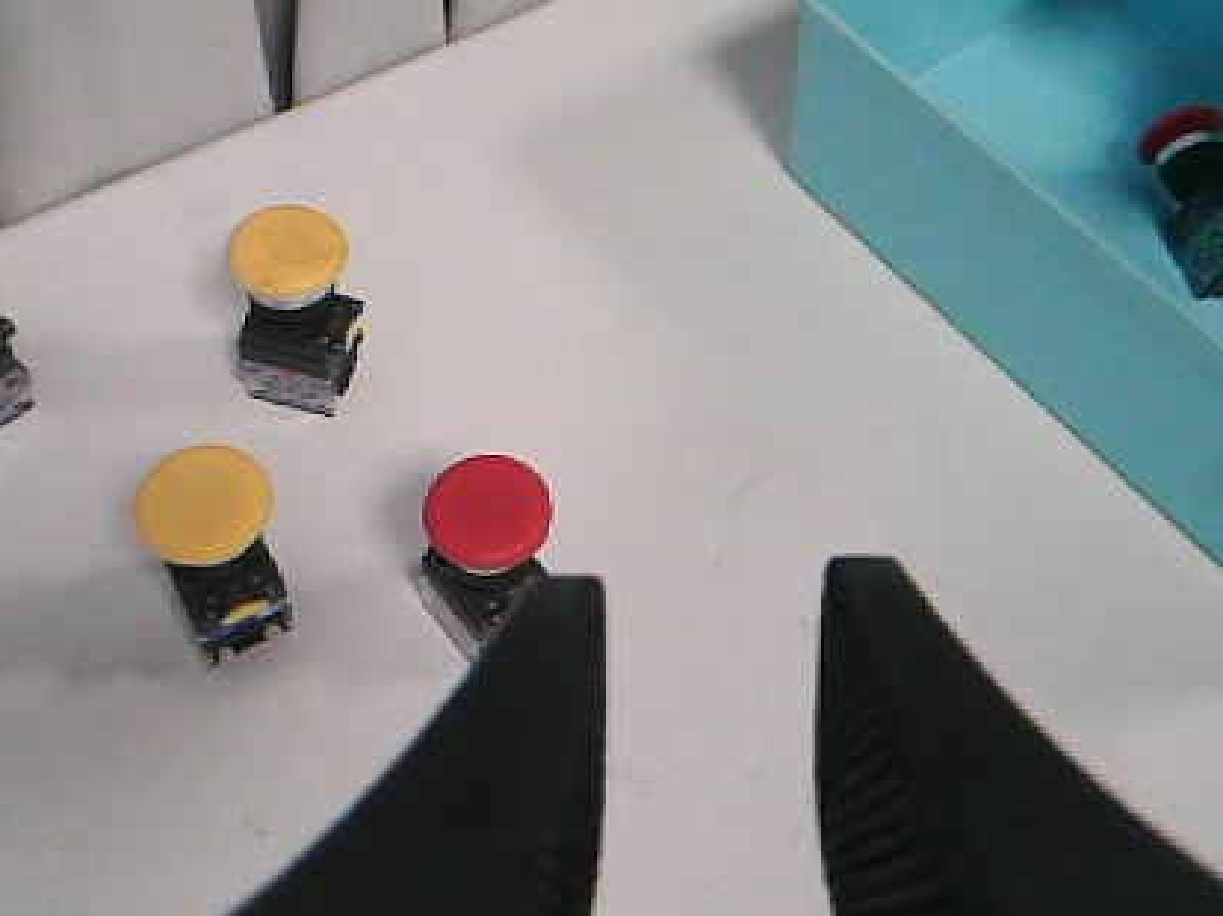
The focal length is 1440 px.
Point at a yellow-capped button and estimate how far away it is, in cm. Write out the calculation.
Position in the image: (202, 503)
Endpoints: (203, 447), (203, 565)
Span in the image = 565 - 447 = 118 px
Physical span ~ 3.6 cm
Depth = focal length * physical span / span in the image = 1440 * 3.6 / 118 = 43.9 cm
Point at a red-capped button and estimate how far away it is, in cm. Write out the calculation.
Position in the image: (491, 503)
Endpoints: (423, 514), (550, 514)
Span in the image = 550 - 423 = 127 px
Physical span ~ 3.8 cm
Depth = focal length * physical span / span in the image = 1440 * 3.8 / 127 = 43.1 cm
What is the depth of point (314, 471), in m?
0.522
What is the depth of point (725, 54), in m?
0.680
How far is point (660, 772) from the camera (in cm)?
47.4
